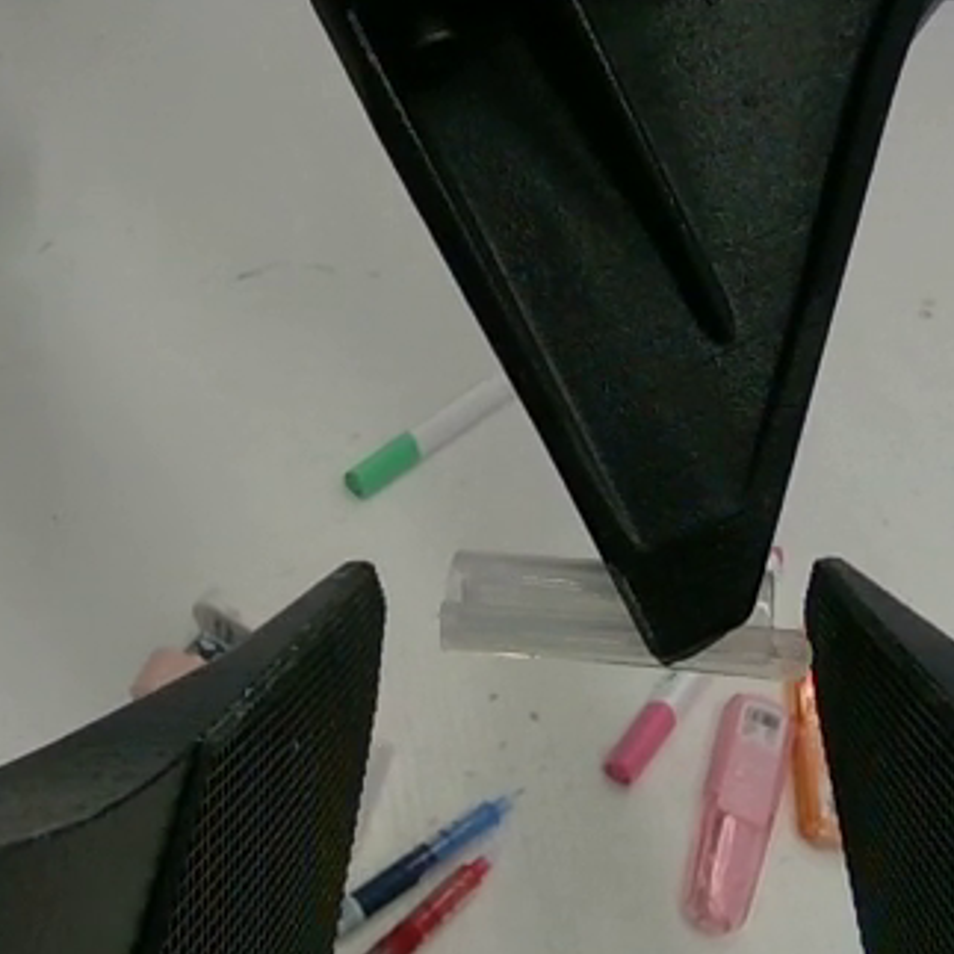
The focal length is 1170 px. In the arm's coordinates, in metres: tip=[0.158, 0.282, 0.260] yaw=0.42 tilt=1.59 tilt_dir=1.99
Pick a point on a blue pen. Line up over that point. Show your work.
Blue pen: at (376, 893)
Where the gripper would land: (594, 562)
Gap right in the image ≈ -0.007 m
Gap up in the image ≈ 0.037 m (as if seen from straight overhead; perspective puts the point's pixel below the landing spot)
Image right, in the arm's axes = (cos(yaw), sin(yaw)) = (cos(0.42), sin(0.42)) = (0.913, 0.408)
Image up, in the arm's axes = (-sin(yaw), cos(yaw)) = (-0.408, 0.913)
Move = gap right * image right + gap up * image up = -0.007 * (0.913, 0.408) + 0.037 * (-0.408, 0.913) = (-0.021, 0.031) m
New position = tip + move = (0.158, 0.282) + (-0.021, 0.031) = (0.137, 0.313) m
Length of the move = sqrt((-0.021)^2 + 0.031^2) = 0.037 m
Lined up before the move (within 0.02 m)? 0.037 >= 0.02, so no
